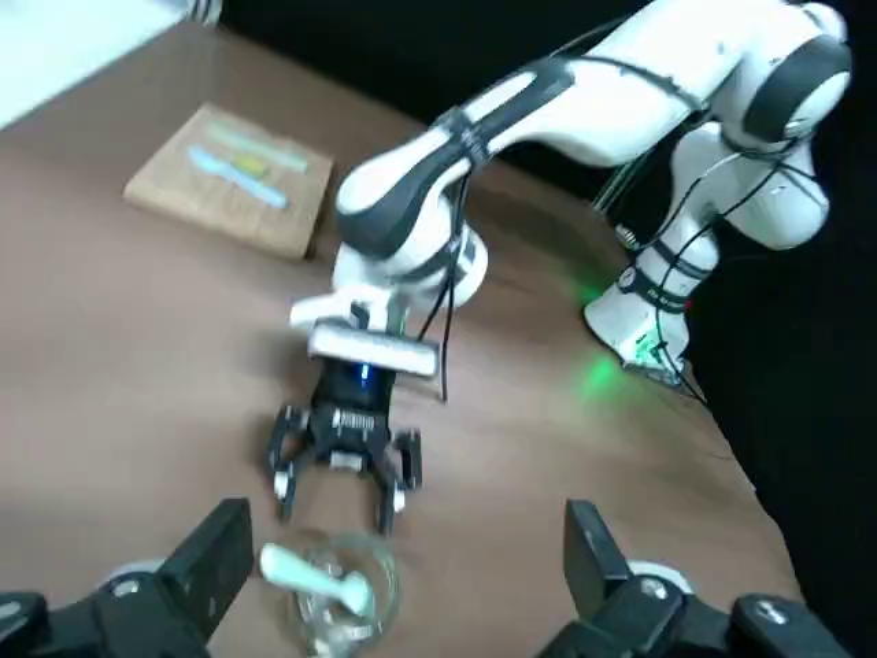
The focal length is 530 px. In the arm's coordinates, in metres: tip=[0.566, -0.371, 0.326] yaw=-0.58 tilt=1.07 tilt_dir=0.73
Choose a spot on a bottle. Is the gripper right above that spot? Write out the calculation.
Bottle: pixel (344, 601)
Spot straight below the gripper: below the image
Error right in the image: about 0.053 m
Error up in the image: about 0.096 m
Image right, in the arm's axes = (cos(yaw), sin(yaw)) = (cos(-0.58), sin(-0.58)) = (0.836, -0.548)
Image up, in the arm's axes = (-sin(yaw), cos(yaw)) = (0.548, 0.836)
Move = error right * image right + error up * image up = 0.053 * (0.836, -0.548) + 0.096 * (0.548, 0.836) = (0.097, 0.051) m
New position = tip + move = (0.566, -0.371) + (0.097, 0.051) = (0.663, -0.320) m
Distance to move = sqrt(0.097^2 + 0.051^2) = 0.110 m
Lined up (within 0.02 m)? 0.110 >= 0.02, so no
